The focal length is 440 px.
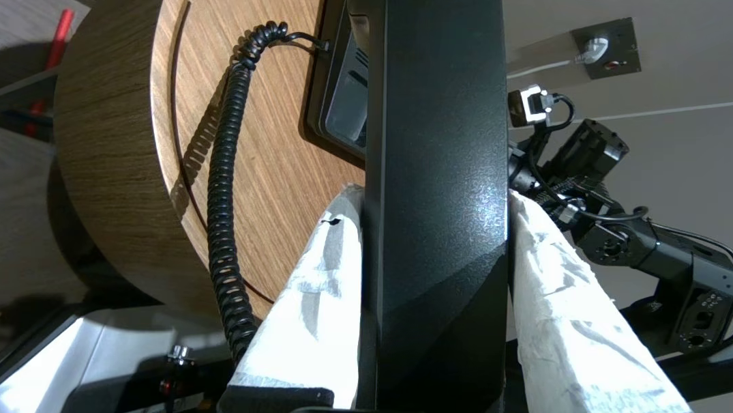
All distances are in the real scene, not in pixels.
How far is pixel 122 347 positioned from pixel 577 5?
31.55 inches

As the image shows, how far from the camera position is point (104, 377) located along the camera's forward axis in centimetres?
57.4

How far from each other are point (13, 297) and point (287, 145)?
1.972ft

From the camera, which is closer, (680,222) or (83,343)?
(83,343)

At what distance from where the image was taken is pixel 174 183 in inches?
12.06

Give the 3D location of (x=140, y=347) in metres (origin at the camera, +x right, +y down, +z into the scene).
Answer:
(-0.305, 0.192, 0.611)

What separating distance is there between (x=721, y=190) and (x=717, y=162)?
0.200ft

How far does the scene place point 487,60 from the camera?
106 millimetres

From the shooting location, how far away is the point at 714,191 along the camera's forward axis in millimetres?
830

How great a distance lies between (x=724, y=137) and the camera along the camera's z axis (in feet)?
2.77

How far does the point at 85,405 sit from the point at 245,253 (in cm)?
38.3

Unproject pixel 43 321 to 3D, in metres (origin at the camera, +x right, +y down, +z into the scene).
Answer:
(-0.390, 0.140, 0.552)

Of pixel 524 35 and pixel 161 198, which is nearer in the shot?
pixel 161 198

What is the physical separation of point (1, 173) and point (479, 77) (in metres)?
0.82

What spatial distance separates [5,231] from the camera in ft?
2.31

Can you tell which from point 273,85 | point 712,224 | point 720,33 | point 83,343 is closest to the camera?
point 273,85

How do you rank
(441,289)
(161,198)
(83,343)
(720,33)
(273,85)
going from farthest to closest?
(720,33)
(83,343)
(273,85)
(161,198)
(441,289)

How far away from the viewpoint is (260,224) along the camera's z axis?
0.37 m

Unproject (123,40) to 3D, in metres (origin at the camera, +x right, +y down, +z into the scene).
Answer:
(-0.166, -0.114, 0.319)

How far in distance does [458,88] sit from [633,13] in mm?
717

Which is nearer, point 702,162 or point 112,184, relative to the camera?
point 112,184

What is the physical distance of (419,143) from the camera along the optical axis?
10.4 centimetres

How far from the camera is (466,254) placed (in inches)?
3.94
